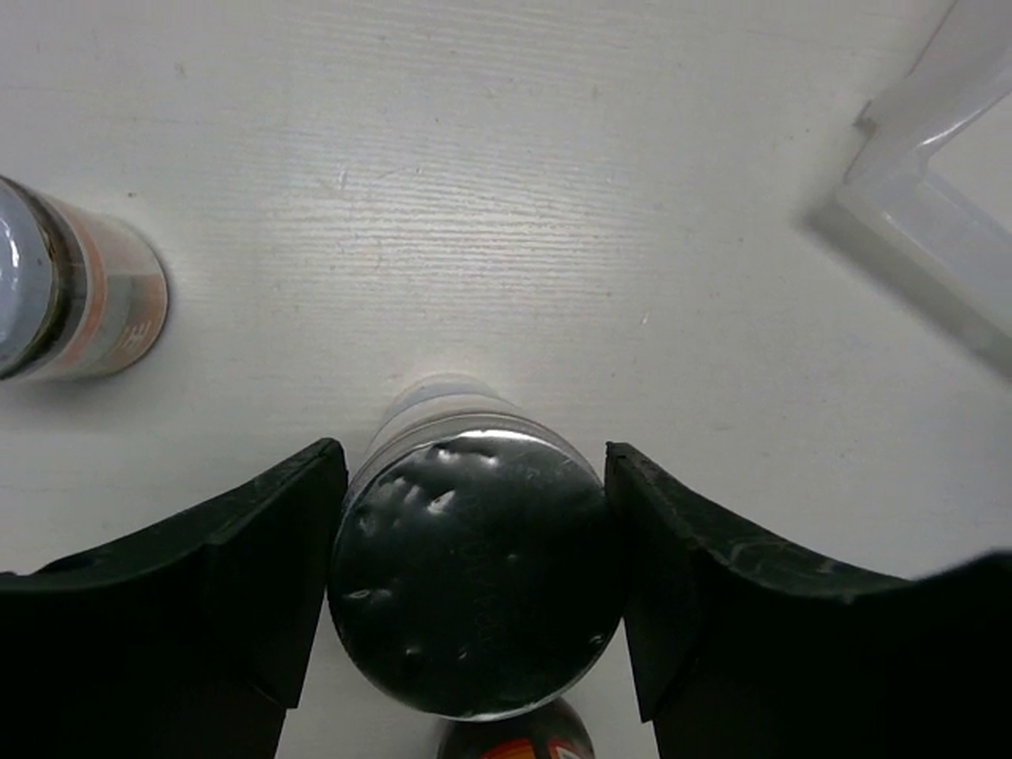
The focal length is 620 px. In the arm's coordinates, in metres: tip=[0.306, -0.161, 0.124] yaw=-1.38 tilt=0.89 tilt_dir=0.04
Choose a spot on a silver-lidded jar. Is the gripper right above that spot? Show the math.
Silver-lidded jar: pixel (472, 600)
Spot straight below the gripper: (471, 455)
Gap right in the image ≈ -0.005 m
Gap up in the image ≈ -0.021 m
Image right, in the arm's axes = (cos(yaw), sin(yaw)) = (cos(-1.38), sin(-1.38)) = (0.190, -0.982)
Image up, in the arm's axes = (-sin(yaw), cos(yaw)) = (0.982, 0.190)
Move = gap right * image right + gap up * image up = -0.005 * (0.190, -0.982) + (-0.021) * (0.982, 0.190) = (-0.022, 0.001) m
New position = tip + move = (0.306, -0.161) + (-0.022, 0.001) = (0.284, -0.160) m
Length of the move = sqrt((-0.022)^2 + 0.001^2) = 0.022 m
Lined up (within 0.02 m)? 0.022 >= 0.02, so no
